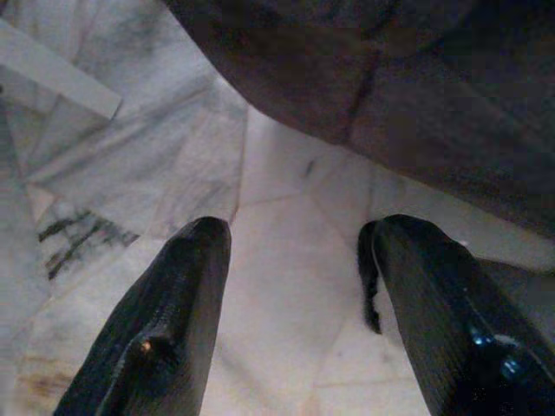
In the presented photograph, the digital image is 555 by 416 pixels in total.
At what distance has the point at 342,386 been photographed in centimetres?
60.8

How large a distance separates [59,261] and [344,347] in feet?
1.862

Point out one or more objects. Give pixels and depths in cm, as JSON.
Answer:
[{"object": "marble floor", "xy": [286, 285], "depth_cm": 63.5}]

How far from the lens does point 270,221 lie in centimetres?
64.6

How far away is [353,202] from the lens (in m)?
0.628

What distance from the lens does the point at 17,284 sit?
69.4cm

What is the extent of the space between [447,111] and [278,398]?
568 mm

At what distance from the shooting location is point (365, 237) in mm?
622

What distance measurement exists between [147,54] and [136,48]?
0.089 ft

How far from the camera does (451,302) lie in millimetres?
62

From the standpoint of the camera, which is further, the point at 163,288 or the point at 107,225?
the point at 107,225

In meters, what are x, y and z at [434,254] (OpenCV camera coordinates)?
(0.032, 0.010, 0.073)

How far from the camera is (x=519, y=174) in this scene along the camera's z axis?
9.43 inches

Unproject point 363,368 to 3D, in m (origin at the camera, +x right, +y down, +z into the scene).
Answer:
(0.143, 0.282, 0.610)

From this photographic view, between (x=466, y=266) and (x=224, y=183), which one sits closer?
(x=466, y=266)

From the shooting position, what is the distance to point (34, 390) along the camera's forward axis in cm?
67.6

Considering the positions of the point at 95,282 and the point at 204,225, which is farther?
the point at 95,282

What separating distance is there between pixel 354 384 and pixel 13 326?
663 mm
